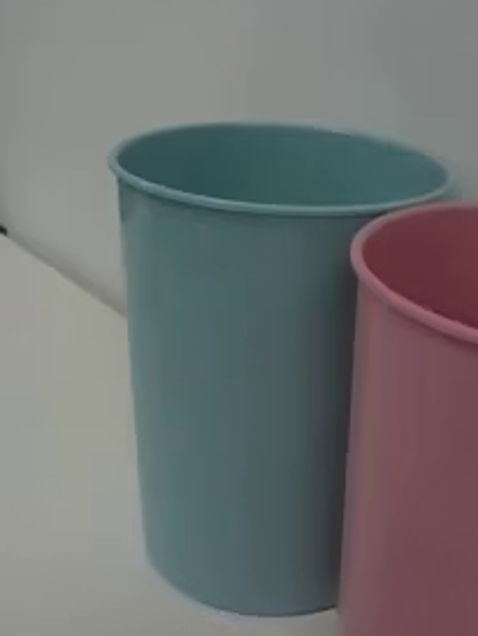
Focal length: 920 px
front-most of pixel 411,555, the light blue bin at 256,374: Pixel 411,555
distance between pixel 198,618 and the light blue bin at 256,374: 14.7 cm
camera depth of pixel 198,618: 47.0 cm
